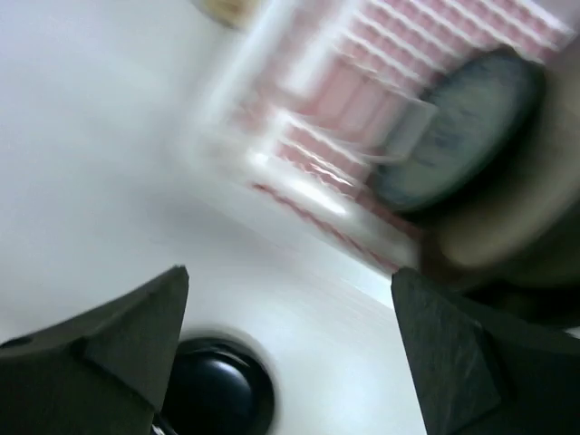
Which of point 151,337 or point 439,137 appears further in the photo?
point 439,137

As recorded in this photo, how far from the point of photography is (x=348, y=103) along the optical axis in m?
0.307

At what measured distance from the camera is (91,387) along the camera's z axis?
7.7 centimetres

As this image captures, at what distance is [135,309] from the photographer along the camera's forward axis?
98mm

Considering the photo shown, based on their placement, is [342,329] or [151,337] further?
[342,329]

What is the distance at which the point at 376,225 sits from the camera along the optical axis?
0.357 meters

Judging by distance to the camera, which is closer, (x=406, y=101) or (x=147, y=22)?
(x=406, y=101)

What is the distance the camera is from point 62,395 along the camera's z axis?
68 millimetres

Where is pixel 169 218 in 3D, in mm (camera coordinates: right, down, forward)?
(-129, -3, 361)

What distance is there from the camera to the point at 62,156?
353 millimetres

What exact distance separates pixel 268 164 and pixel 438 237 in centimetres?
17.1

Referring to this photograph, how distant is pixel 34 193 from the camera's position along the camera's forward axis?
355 mm

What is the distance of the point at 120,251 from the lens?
1.188 ft

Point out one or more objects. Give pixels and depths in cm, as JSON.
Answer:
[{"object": "teal plate", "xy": [460, 127], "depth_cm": 25.6}, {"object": "black plate", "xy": [216, 391], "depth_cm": 36.7}, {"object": "rack", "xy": [337, 101], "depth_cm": 30.8}]

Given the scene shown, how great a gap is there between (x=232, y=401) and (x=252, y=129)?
279 mm

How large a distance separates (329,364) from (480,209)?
23.2 cm

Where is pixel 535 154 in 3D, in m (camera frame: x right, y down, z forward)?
(0.146, -0.041, 0.216)

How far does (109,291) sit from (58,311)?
0.187 feet
